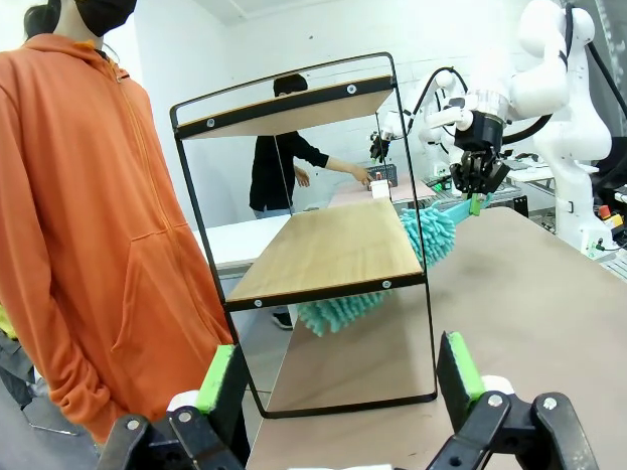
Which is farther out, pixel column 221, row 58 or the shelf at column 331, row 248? pixel column 221, row 58
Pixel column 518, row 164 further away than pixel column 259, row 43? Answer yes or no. No.
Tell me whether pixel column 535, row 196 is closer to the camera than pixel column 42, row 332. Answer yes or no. No.
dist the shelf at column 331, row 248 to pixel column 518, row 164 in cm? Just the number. 229
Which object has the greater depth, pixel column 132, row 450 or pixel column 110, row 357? pixel column 110, row 357
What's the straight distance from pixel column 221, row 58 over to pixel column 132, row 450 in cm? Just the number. 364
